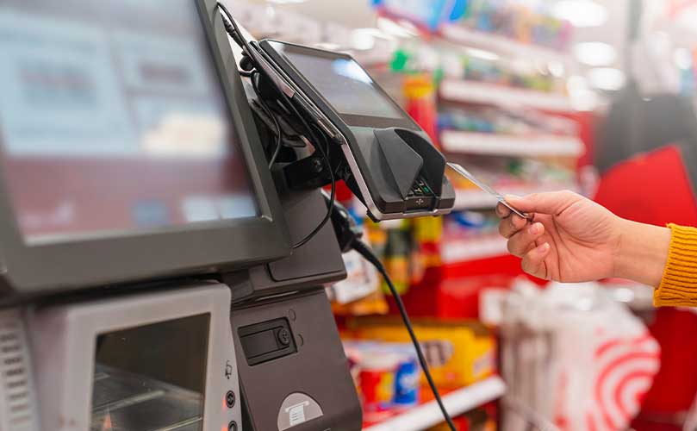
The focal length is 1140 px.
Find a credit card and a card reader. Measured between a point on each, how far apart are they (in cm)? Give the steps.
Credit card: pixel (487, 189), depth ~ 93.5 cm
Card reader: pixel (364, 133), depth ~ 86.2 cm
Offset across the image ~ 11.0 cm
Depth offset = 93.5 - 86.2 = 7.3 cm
Total distance = sqrt(offset across the image**2 + depth offset**2) = sqrt(11.0**2 + 7.3**2) = 13.2 cm
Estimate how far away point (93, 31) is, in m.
0.78
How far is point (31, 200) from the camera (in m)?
0.73
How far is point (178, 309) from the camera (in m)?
0.79
